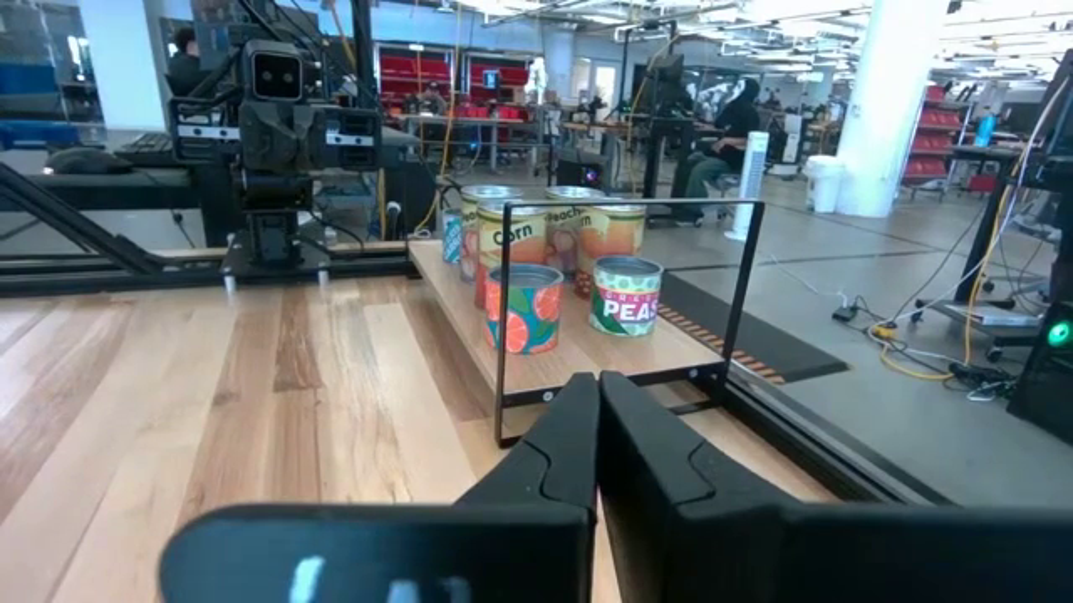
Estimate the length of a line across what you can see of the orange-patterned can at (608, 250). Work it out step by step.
Physical size ≈ 5.9 cm
Edges: (580, 248), (635, 253)
Size in the image = √((635 − 580)² + (253 − 248)²) = 55 px
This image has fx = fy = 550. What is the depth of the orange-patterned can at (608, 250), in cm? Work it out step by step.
Depth = focal length × physical size / size in the image = 550 × 5.9 / 55 = 59.0 cm
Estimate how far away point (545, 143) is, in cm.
478.8
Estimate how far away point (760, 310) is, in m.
3.176
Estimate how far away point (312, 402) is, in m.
0.452
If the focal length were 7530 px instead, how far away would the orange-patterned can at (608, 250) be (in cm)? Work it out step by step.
Depth = focal length × physical size / size in the image = 7530 × 5.9 / 55 = 807.8 cm
